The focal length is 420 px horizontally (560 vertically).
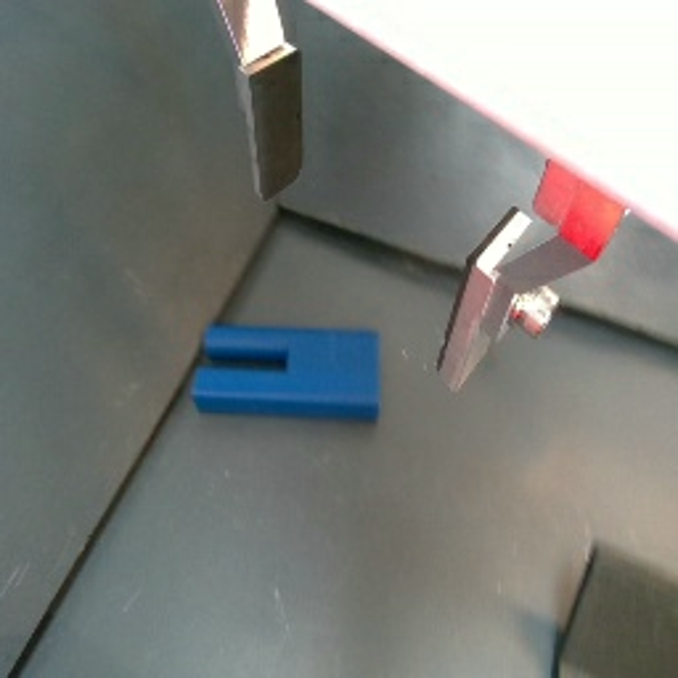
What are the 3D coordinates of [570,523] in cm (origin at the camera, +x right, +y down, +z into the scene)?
(11.6, 6.6, 19.8)

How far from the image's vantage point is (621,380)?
0.768 feet

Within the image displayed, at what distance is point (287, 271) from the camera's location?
0.279m

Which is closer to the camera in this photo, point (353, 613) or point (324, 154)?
point (353, 613)

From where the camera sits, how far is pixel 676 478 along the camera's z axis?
0.680 ft

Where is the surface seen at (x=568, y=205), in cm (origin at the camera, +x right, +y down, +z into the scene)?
(5.4, -2.3, 9.4)

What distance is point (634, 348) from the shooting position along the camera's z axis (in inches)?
9.60

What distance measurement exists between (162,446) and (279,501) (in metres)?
0.069

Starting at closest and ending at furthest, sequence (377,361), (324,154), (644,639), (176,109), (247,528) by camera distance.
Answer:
(644,639), (247,528), (377,361), (176,109), (324,154)

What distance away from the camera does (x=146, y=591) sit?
189 mm

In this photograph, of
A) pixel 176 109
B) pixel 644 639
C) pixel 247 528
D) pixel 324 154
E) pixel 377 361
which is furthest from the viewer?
pixel 324 154

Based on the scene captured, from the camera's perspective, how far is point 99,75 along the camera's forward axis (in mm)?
219

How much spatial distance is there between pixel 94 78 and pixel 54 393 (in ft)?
0.412

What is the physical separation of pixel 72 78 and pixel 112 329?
9.9cm

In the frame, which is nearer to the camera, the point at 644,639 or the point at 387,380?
the point at 644,639

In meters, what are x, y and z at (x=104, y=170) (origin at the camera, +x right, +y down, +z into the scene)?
(-0.119, -0.067, 0.215)

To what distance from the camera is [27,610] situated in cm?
17.4

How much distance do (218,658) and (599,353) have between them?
23.8 centimetres

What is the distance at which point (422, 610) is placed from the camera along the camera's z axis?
18.3 centimetres

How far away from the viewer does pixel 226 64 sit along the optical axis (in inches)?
10.91

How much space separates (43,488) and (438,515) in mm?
182

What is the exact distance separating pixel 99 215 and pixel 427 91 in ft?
0.655
